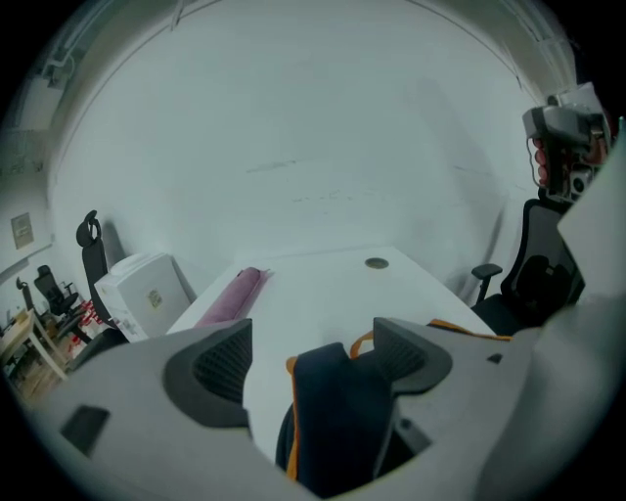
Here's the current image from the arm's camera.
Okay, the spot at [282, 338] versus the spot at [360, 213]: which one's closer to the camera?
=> spot at [282, 338]
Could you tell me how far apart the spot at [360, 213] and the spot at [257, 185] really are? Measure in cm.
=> 35.1
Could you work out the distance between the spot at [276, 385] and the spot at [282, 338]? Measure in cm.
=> 7.3
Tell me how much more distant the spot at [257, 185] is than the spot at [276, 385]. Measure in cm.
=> 29.8
